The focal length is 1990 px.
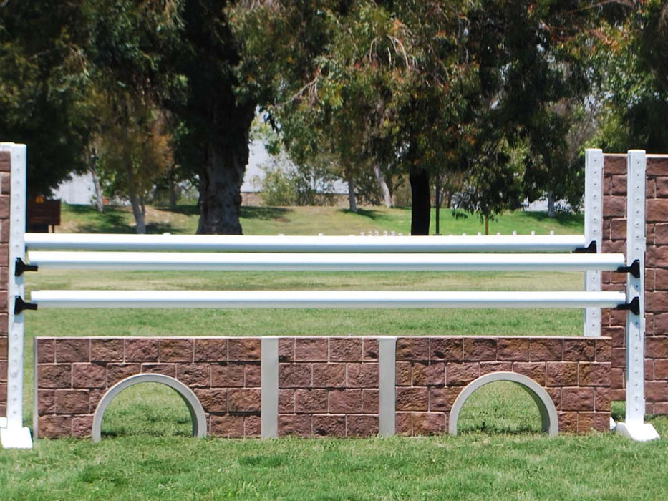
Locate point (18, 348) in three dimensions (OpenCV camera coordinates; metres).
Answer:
(-1.80, 0.56, 11.35)

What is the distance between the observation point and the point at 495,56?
173 feet

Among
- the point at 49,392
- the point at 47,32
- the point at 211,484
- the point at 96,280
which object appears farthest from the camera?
the point at 47,32

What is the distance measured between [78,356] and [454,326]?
45.3 feet

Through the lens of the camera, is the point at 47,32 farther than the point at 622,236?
Yes

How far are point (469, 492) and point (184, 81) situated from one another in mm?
47650

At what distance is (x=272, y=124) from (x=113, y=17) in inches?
316

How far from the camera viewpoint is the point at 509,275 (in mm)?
47856

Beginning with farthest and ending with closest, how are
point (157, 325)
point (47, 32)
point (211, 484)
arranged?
point (47, 32) → point (157, 325) → point (211, 484)

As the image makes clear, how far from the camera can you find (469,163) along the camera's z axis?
5604 centimetres

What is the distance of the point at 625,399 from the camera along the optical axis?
12.5 m

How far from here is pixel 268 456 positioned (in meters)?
10.4

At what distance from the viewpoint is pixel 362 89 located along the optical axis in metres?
45.8

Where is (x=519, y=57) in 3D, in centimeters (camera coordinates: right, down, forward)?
(489, -509, 5255)

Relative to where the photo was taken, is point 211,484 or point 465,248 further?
point 465,248

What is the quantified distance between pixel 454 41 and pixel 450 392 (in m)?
37.4

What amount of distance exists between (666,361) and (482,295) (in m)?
1.29

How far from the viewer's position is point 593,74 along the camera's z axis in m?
57.8

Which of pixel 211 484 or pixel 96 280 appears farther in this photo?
pixel 96 280

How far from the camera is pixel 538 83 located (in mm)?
53297

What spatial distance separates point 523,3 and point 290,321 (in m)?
25.7

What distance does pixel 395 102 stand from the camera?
46848 mm

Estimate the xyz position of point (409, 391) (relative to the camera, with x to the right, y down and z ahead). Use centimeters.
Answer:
(44, 83, 1171)
